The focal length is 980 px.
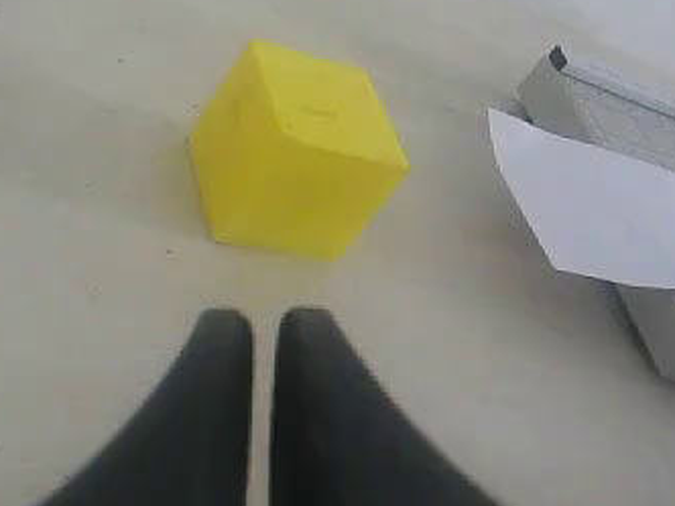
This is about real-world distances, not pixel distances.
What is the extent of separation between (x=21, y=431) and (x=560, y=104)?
0.409 meters

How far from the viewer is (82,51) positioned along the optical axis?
0.430 m

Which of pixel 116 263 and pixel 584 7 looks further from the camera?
pixel 584 7

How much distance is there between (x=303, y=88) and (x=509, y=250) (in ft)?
0.566

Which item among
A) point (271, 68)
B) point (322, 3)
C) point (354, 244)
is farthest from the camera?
point (322, 3)

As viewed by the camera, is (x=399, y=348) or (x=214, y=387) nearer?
(x=214, y=387)

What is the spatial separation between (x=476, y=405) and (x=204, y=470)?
346 mm

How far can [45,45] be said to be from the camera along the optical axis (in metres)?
0.418

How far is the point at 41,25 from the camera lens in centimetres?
42.7

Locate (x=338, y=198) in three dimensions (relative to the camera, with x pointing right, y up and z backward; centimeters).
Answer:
(0.0, 2.2, -39.1)

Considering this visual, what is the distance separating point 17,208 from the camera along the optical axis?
34.9 centimetres

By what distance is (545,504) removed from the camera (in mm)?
401

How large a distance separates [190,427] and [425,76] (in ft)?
1.739

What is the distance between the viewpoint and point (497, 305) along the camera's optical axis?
0.474 metres

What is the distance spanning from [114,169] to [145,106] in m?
0.050

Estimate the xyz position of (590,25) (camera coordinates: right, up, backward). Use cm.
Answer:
(20.3, 18.3, -79.0)

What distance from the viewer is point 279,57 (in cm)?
39.4

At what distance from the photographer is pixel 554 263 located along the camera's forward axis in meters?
0.462

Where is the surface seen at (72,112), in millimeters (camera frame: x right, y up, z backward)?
(-111, 58, -400)

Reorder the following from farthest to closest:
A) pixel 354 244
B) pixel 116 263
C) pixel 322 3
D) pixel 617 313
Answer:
pixel 322 3 > pixel 617 313 > pixel 354 244 > pixel 116 263

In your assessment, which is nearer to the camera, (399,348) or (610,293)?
(399,348)

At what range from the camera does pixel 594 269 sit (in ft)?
1.545

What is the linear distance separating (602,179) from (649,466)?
156 millimetres
